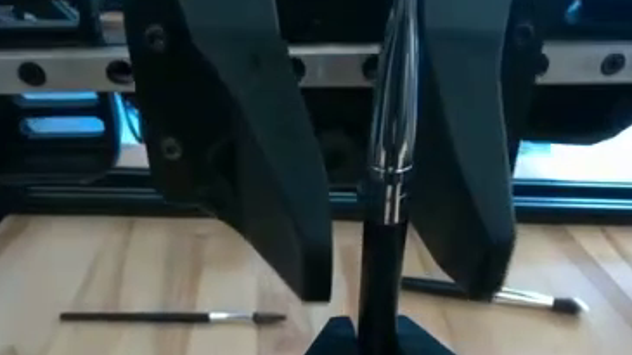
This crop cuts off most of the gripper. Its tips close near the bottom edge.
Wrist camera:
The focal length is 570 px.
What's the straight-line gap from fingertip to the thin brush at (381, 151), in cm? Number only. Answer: 4.0
